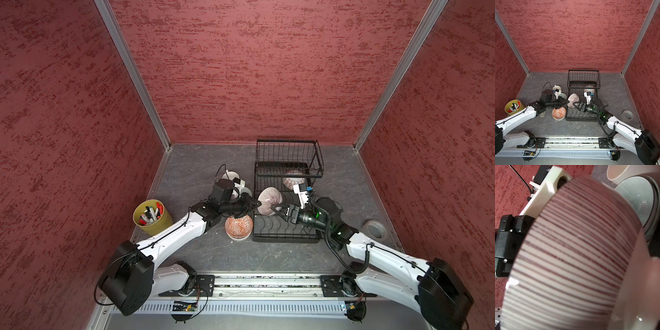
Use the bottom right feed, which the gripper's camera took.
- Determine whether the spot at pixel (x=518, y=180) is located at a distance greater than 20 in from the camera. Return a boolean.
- true
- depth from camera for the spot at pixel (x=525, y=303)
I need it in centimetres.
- 6.3 cm
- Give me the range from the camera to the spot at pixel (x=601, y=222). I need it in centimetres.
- 6.6 cm
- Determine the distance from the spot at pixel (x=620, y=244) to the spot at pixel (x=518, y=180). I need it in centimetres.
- 67.5 cm
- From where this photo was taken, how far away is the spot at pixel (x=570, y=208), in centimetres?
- 6.5 cm
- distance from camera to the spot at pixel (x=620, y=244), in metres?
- 0.067 m
